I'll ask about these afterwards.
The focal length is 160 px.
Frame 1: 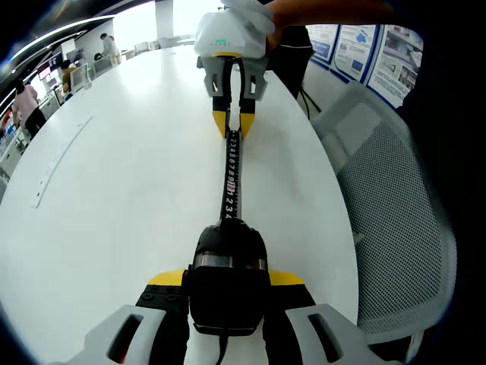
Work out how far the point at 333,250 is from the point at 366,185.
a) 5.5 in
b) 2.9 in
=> a)
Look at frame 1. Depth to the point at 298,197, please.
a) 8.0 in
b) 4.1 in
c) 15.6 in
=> a)
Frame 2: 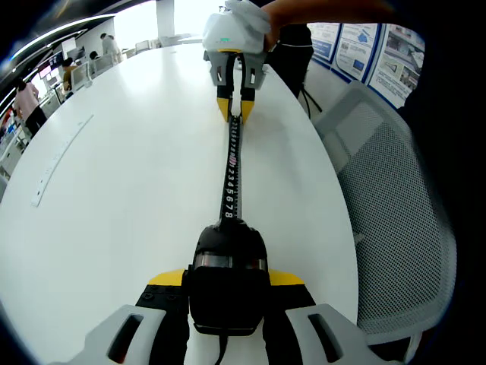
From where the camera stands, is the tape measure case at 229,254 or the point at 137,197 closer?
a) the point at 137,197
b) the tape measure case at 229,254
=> b)
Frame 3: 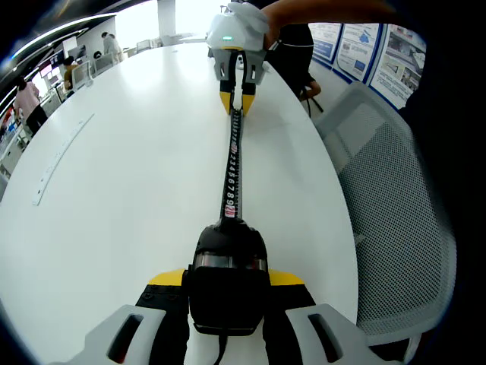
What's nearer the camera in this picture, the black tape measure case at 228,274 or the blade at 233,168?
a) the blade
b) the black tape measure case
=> b)
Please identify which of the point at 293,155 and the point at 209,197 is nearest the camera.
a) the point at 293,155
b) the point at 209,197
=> b)
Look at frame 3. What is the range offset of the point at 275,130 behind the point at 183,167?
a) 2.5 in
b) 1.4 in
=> a)
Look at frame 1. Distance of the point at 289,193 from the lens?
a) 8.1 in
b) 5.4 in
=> a)
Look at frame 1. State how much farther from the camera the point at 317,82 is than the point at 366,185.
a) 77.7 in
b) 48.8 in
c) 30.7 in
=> b)
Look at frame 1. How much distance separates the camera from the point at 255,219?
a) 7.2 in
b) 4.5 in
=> a)
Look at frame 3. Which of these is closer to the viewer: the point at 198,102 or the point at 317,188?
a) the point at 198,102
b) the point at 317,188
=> b)
